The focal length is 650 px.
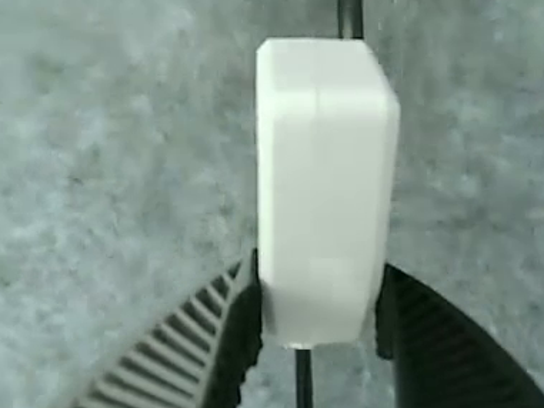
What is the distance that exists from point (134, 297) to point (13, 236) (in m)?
0.03

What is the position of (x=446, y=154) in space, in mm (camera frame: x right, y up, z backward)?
(42, 12, -153)

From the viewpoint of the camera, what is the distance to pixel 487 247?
0.16m

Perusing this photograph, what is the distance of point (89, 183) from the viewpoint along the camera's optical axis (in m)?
0.16

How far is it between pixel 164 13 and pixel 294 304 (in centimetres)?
7.7

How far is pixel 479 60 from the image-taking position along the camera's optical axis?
0.15m

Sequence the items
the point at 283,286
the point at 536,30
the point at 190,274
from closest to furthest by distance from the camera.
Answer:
the point at 283,286
the point at 536,30
the point at 190,274

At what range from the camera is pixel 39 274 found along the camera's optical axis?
0.17 metres

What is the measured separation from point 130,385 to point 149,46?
8.7 cm

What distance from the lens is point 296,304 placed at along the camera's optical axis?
0.12 metres

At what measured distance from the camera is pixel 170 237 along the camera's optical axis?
0.16 metres

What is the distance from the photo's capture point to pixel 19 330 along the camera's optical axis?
0.565ft

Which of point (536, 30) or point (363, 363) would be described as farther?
point (363, 363)

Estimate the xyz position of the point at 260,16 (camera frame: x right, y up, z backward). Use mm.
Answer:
(-3, 44, -149)

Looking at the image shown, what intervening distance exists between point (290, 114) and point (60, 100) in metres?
0.08

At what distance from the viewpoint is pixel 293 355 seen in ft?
0.55

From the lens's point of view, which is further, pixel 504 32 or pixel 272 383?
pixel 272 383

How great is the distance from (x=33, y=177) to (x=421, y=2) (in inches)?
4.01

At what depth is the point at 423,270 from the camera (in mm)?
160

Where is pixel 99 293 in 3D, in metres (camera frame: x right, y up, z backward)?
(-0.043, -0.022, -0.168)

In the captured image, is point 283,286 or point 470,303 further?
point 470,303

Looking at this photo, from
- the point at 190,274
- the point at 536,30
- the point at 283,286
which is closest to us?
the point at 283,286

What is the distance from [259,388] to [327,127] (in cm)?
9.4
